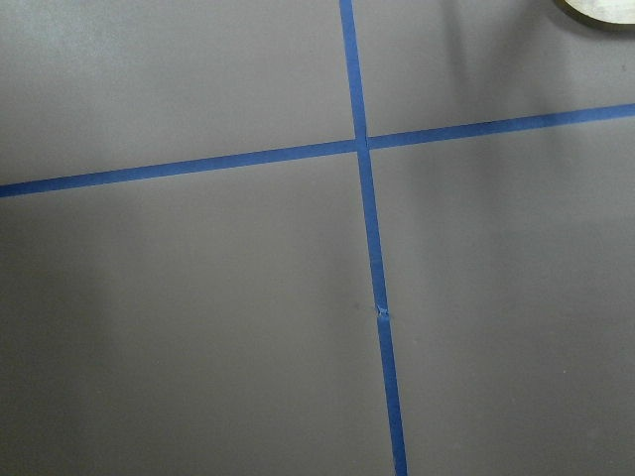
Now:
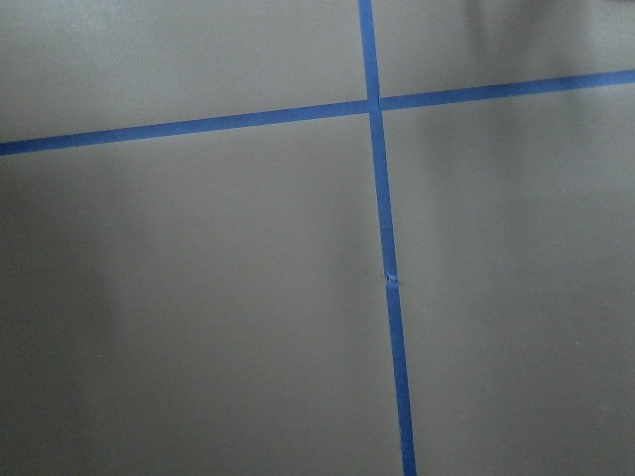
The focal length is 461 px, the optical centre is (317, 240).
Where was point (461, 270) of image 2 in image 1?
[450, 302]
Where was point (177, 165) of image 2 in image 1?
[172, 204]
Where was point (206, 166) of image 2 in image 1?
[200, 205]
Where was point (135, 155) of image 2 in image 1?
[131, 195]
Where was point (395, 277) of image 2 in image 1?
[385, 310]
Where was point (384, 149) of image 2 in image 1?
[372, 186]
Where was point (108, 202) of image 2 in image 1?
[105, 242]
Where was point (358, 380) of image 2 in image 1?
[352, 411]
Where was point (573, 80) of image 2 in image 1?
[554, 117]
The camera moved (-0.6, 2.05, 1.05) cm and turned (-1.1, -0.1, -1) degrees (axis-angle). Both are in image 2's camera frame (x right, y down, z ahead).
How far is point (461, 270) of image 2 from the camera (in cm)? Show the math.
Same point in image 1: (450, 302)
Lens distortion: small
Corrected for the turn = (450, 302) rotated by (1.1, 0.1, 1) degrees = (450, 295)
Disparity in y = 295 - 270 = 25 px
Pixels from centre = 295 - 240 = 55 px
Depth = (focal length * move down - pixels from centre * move ahead) / disparity = (461 * 2.05 - 55 * 1.05) / 25 = (945.05 - 57.75) / 25 = 887.3 / 25 = 35.5 cm
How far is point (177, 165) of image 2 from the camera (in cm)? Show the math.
Same point in image 1: (172, 204)
Lens distortion: small
Corrected for the turn = (172, 204) rotated by (1.1, 0.1, 1) degrees = (173, 193)
Disparity in y = 193 - 165 = 28 px
Pixels from centre = 193 - 240 = -47 px
Depth = (focal length * move down - pixels from centre * move ahead) / disparity = (461 * 2.05 - (-47) * 1.05) / 28 = (945.05 - (-49.35)) / 28 = 994.4 / 28 = 35.5 cm
